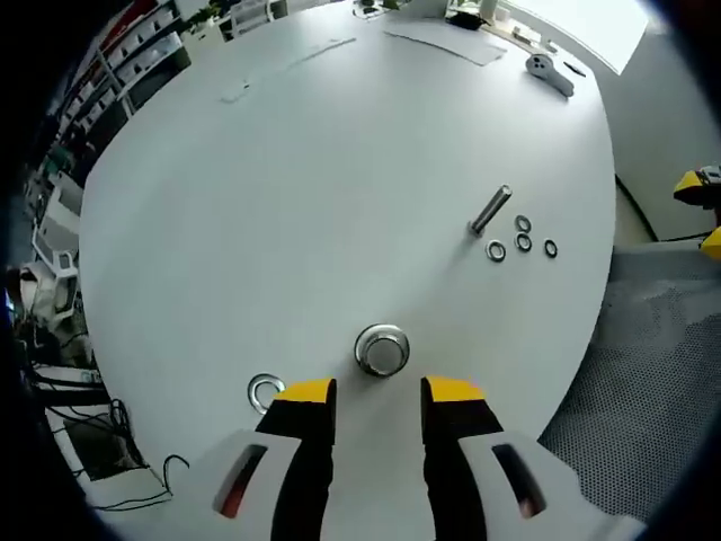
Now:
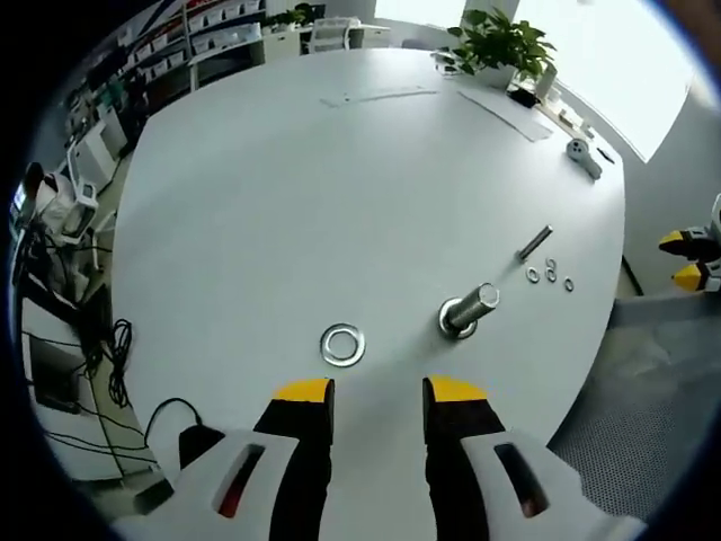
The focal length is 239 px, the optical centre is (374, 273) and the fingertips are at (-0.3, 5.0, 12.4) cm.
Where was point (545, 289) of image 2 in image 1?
[518, 262]
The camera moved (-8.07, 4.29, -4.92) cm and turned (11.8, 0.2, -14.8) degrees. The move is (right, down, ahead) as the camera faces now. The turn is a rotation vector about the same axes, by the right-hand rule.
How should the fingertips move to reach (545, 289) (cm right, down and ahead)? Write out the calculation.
Match in image 1: (518, 262)
Lens distortion: large, but it has little effect on this depth
Without the rotation = (518, 262) rotated by (-11.8, -0.2, 14.8) degrees = (512, 349)
Disparity in y = 349 − 289 = 60 px
Pixels from centre = 349 − 273 = 76 px
Depth = (focal length × move down − pixels from centre × move ahead) / disparity = (239 × 4.29 − 76 × (-4.92)) / 60 = (1025.31 − (-373.92)) / 60 = 1399.23 / 60 = 23.3 cm
Right of the camera ≈ 20.6 cm
Down from the camera ≈ 1.9 cm
From the fingertips = (right, down, depth) − fingertips = (20.6, 1.9, 23.3) − (-0.3, 5.0, 12.4) = (20.9, -3.1, 10.9) cm
If I closed now, would that point be between the fingertips? no
